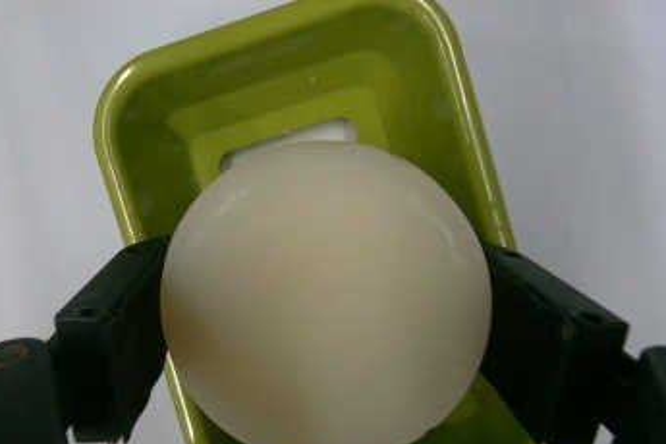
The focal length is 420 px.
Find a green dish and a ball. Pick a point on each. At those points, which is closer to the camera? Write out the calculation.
Green dish: at (323, 60), depth ~ 11.6 cm
Ball: at (327, 284), depth ~ 7.1 cm
Compare the depths: 7.1 < 11.6
Answer: ball
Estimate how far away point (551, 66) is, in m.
0.130
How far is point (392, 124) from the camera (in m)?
0.122
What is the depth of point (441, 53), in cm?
9.8
